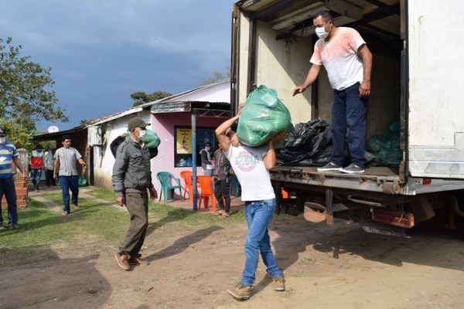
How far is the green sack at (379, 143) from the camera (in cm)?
619.1
